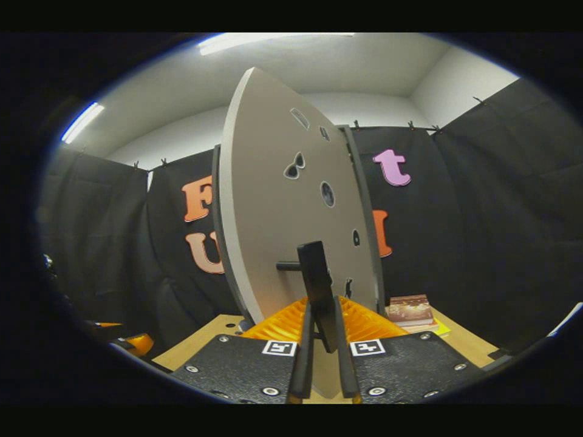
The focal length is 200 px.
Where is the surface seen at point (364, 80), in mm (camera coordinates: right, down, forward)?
(734, -1826, 1554)

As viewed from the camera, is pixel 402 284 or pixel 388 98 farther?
pixel 388 98

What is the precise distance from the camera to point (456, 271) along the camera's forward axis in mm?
838

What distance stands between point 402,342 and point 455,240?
1262 millimetres

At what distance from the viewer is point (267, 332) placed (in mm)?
90

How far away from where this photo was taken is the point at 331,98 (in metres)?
1.775

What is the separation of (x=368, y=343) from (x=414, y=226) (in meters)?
1.114

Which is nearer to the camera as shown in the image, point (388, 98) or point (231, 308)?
point (231, 308)

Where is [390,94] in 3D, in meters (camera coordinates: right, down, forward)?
(1.154, -1.814, 1.727)

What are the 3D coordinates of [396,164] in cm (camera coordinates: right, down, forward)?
(63.4, -38.7, 102.0)

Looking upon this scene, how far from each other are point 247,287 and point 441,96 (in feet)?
8.316

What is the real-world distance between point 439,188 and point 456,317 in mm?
1043

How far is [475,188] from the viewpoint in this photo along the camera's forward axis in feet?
2.515

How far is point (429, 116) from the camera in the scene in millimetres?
1490

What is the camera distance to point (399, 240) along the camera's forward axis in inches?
37.79

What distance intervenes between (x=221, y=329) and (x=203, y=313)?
0.693 ft

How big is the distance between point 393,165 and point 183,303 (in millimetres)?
1693

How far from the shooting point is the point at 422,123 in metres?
1.593

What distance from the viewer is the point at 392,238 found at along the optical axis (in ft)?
3.189

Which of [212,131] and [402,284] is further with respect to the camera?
[212,131]

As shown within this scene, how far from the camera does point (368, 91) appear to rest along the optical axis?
1.721m
